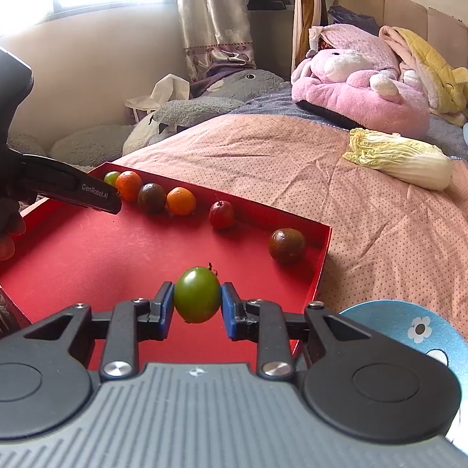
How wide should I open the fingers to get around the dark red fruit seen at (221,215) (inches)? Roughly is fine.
approximately 1 in
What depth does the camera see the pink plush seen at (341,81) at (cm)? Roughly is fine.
approximately 51 cm
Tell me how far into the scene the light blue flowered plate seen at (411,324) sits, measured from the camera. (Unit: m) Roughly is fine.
approximately 0.18 m
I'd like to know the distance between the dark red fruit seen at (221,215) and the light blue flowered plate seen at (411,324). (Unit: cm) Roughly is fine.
approximately 23 cm
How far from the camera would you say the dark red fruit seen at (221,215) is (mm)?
approximately 295 mm
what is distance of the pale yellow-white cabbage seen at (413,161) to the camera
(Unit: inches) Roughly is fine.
approximately 13 in
